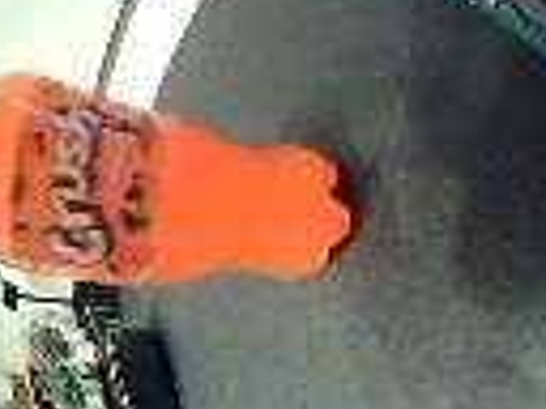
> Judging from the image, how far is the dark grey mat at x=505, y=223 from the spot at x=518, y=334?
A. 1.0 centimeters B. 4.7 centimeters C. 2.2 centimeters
B
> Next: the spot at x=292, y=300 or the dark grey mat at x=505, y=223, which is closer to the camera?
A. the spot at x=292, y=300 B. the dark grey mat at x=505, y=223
B
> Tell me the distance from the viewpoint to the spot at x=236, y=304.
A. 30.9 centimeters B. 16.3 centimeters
A
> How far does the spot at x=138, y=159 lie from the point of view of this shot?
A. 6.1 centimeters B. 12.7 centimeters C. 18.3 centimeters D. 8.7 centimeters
B
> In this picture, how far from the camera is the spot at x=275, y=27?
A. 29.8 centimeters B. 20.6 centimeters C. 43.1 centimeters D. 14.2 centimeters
A
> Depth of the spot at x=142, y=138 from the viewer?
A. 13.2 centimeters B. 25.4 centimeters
A
